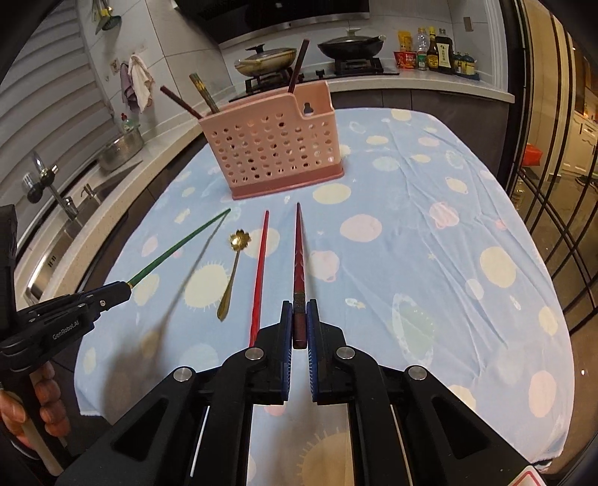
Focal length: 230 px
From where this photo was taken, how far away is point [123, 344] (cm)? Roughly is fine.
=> 22
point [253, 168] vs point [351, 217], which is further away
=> point [253, 168]
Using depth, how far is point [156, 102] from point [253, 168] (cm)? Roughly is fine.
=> 94
